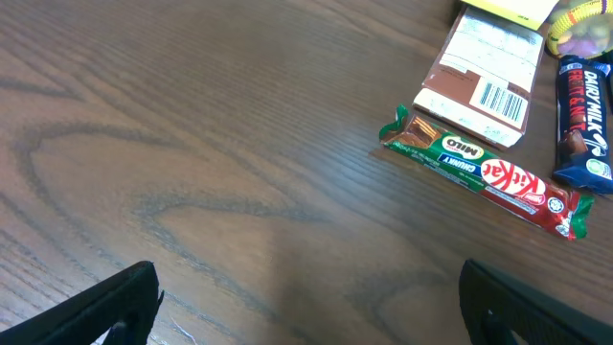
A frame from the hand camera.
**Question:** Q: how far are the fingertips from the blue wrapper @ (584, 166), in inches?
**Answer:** Straight-line range from the fingertips to the blue wrapper @ (584, 166): 8.8 in.

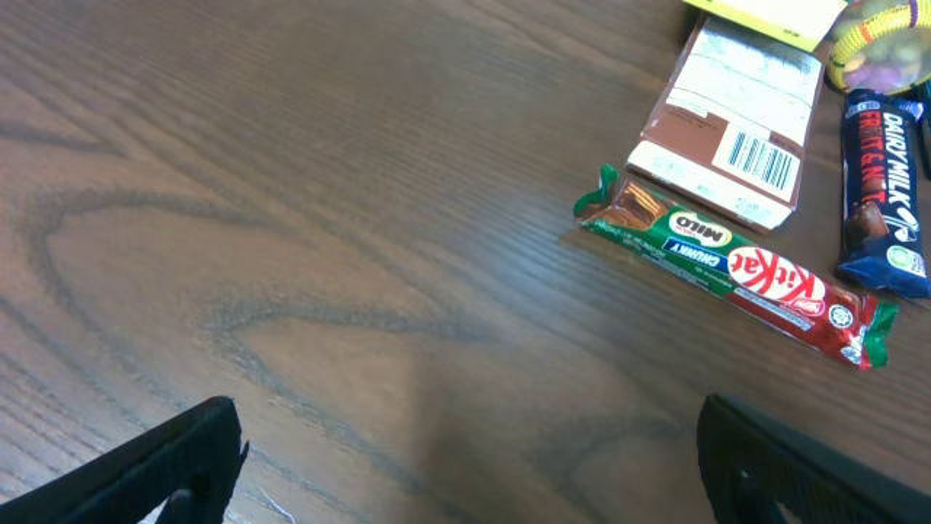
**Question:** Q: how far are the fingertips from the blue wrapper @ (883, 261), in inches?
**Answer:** Straight-line range from the fingertips to the blue wrapper @ (883, 261): 8.8 in.

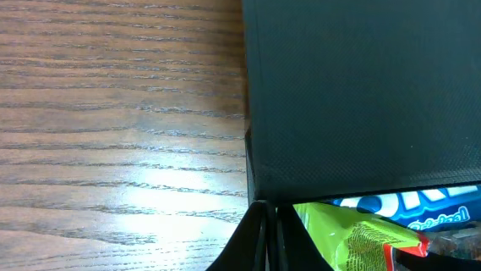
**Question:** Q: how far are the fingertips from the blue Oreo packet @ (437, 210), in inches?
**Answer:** Straight-line range from the fingertips to the blue Oreo packet @ (437, 210): 3.5 in.

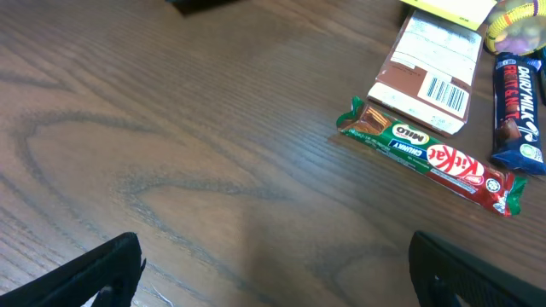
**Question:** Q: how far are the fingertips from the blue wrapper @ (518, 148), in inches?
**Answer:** Straight-line range from the fingertips to the blue wrapper @ (518, 148): 8.9 in.

